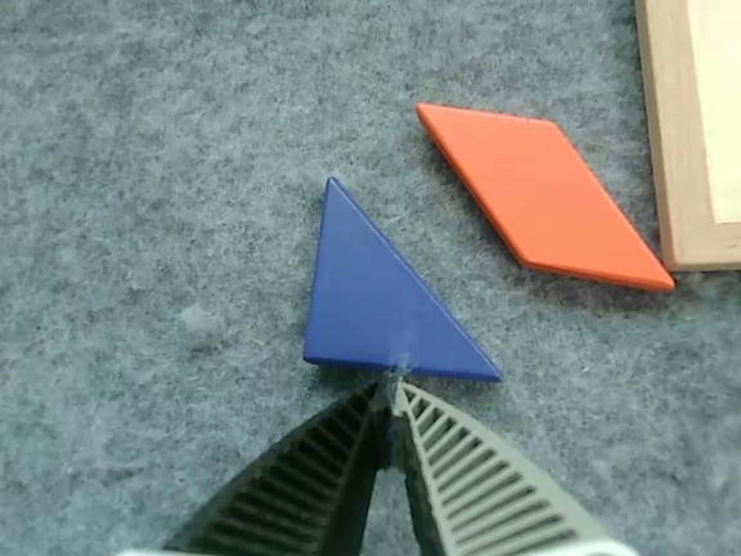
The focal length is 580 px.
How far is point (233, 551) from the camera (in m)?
0.08
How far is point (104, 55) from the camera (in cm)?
16.4
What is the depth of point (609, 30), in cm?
14.9
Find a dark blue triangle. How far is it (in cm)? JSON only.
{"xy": [375, 310], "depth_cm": 13.3}
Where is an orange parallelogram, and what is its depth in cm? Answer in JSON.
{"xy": [540, 198], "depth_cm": 13.4}
